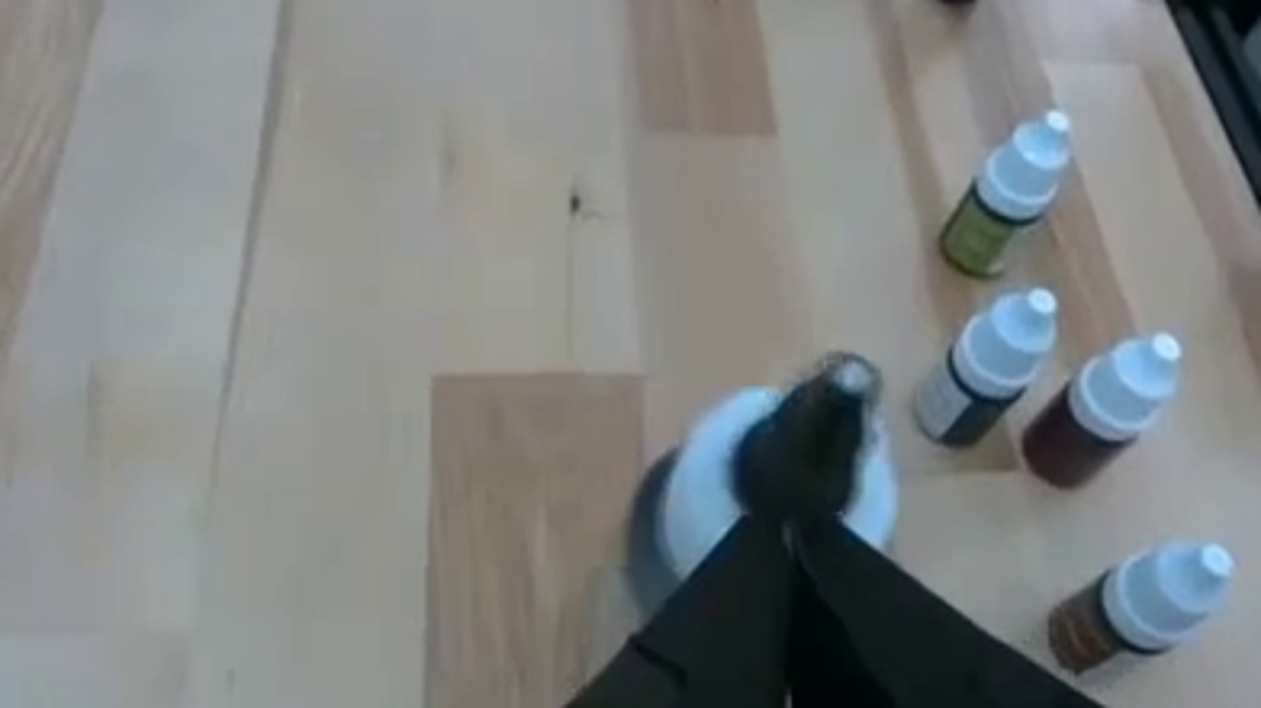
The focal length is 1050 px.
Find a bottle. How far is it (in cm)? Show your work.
Position in the image: (985, 374)
Opposite edges: (956, 339), (1025, 392)
Size in the image = sqrt((1025 - 956)^2 + (392 - 339)^2) = 87 px
Real size ≈ 1.8 cm
Distance = focal length * real size / size in the image = 1050 * 1.8 / 87 = 21.7 cm
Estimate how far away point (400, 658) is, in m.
0.20
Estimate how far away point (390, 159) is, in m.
0.26
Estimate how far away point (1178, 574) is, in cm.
18.9
